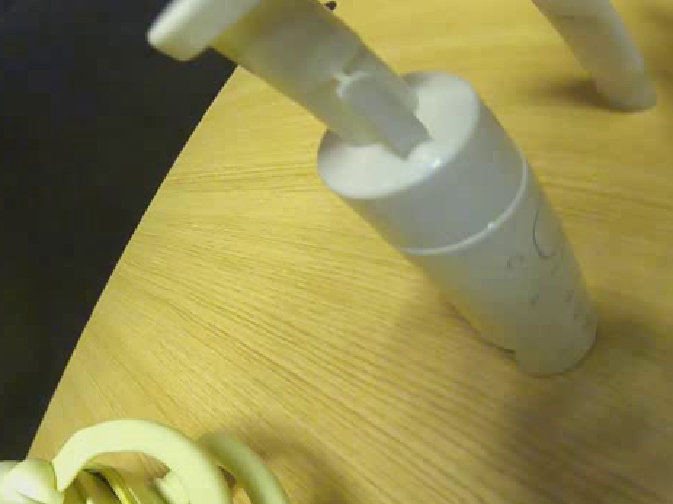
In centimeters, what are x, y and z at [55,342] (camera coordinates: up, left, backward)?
(-10.9, 32.3, -45.8)

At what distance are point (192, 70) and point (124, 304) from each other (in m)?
0.335

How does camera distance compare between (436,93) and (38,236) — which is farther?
(38,236)

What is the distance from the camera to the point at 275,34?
7.9 cm

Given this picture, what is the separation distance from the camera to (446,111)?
0.327 ft

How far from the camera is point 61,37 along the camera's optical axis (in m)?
0.403

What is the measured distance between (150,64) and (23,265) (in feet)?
0.998

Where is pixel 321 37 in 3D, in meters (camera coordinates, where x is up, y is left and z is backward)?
(0.047, -0.001, -0.081)

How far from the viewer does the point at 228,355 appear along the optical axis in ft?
0.998

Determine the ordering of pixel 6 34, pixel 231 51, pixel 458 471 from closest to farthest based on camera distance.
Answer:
1. pixel 231 51
2. pixel 458 471
3. pixel 6 34

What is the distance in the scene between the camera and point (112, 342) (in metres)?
0.422

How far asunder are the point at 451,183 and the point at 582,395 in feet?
0.418

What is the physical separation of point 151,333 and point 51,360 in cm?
19.3

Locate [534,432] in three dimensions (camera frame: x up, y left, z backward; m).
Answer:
(-0.074, -0.087, -0.168)

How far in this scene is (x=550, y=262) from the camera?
0.422 feet

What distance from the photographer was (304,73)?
0.283 feet

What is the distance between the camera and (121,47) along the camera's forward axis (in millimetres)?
456

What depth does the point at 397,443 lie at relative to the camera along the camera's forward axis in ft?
0.659

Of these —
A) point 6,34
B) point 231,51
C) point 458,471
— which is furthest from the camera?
point 6,34

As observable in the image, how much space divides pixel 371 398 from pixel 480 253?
0.443 ft

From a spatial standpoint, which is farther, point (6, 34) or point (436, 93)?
point (6, 34)

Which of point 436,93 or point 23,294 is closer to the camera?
point 436,93

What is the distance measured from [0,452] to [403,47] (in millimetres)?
647
